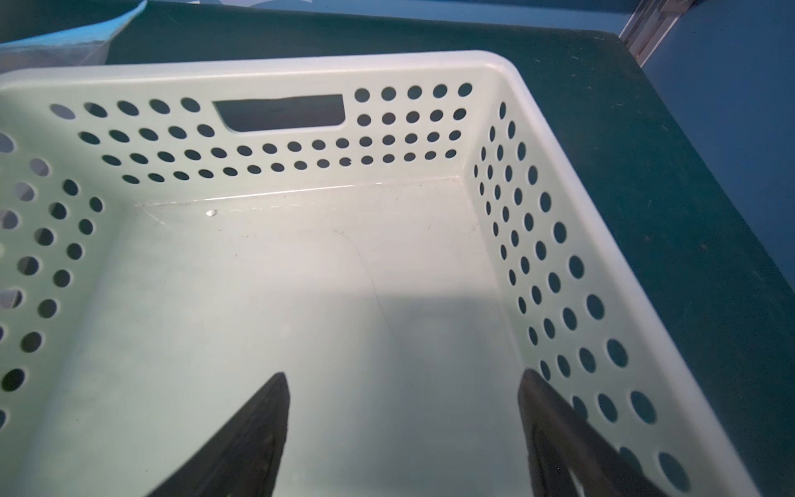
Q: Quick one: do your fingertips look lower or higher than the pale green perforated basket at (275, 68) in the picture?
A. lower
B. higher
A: A. lower
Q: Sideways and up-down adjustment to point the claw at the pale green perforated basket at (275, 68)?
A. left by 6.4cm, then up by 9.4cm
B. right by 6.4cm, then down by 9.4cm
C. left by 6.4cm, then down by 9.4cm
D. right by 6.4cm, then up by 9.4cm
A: A. left by 6.4cm, then up by 9.4cm
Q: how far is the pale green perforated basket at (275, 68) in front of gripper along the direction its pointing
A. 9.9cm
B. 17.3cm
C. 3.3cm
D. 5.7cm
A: A. 9.9cm
